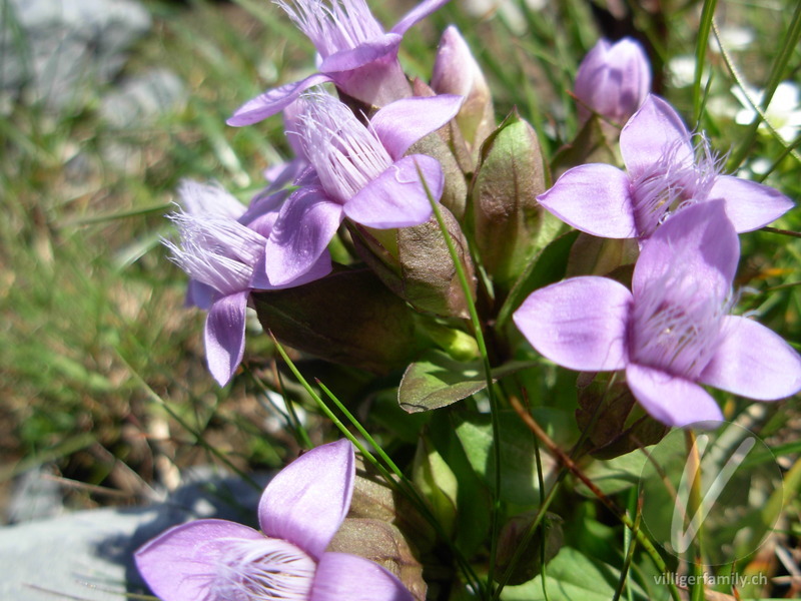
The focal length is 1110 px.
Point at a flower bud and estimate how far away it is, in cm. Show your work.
Location: (509, 202)
Endpoints: (503, 294), (515, 112)
Size in the image = sqrt((515 - 503)**2 + (294 - 112)**2) = 182 px
Real size ~ 1.8 cm
Depth = focal length * real size / size in the image = 1110 * 1.8 / 182 = 11.0 cm
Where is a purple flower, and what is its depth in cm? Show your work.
Location: (657, 183)
Endpoints: (539, 197), (787, 197)
Size in the image = 787 - 539 = 248 px
Real size ~ 2.2 cm
Depth = focal length * real size / size in the image = 1110 * 2.2 / 248 = 9.8 cm
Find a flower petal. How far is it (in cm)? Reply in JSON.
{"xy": [310, 498], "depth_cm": 9.3}
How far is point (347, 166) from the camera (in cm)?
9.7
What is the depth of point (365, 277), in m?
0.107
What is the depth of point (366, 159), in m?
0.098
